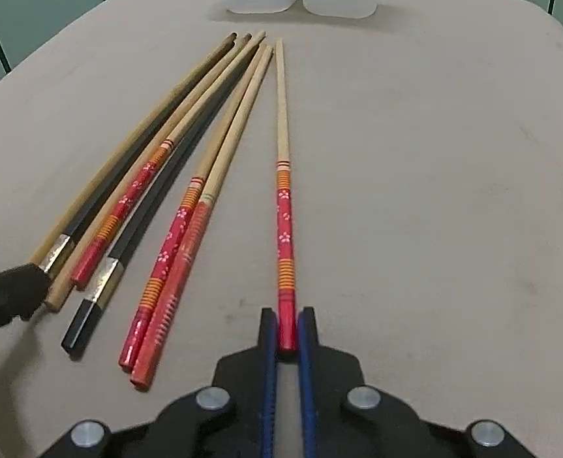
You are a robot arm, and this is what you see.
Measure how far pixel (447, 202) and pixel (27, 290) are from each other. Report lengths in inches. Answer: ~6.8 inches
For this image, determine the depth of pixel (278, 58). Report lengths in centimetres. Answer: Around 25.3 centimetres.
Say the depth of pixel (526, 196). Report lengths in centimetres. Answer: Roughly 15.9 centimetres from the viewpoint.
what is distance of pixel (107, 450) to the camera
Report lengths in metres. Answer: Its depth is about 0.061 metres.
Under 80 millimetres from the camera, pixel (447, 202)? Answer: no
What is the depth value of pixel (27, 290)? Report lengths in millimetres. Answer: Somewhere near 126 millimetres.
